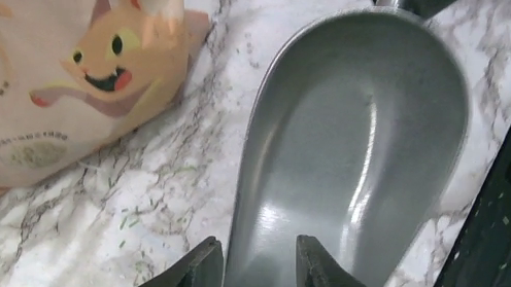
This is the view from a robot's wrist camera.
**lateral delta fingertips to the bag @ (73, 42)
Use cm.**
left 10.7 cm

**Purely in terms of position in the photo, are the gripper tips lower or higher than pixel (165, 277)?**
higher

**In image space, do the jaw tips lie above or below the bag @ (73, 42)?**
below

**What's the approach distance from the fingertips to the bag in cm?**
13.1 cm

